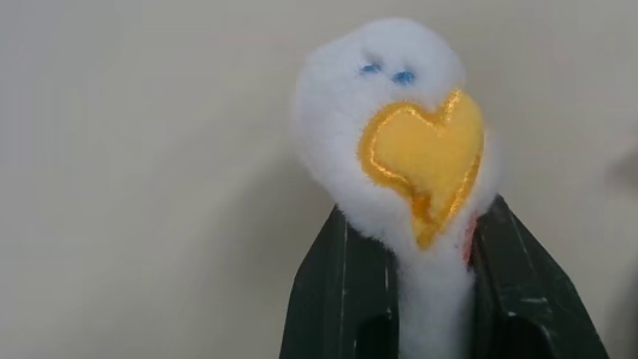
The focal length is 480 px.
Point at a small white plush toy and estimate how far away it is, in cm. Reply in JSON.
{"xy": [397, 122], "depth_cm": 7.6}
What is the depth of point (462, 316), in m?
0.071
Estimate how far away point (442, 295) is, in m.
0.071
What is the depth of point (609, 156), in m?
0.138
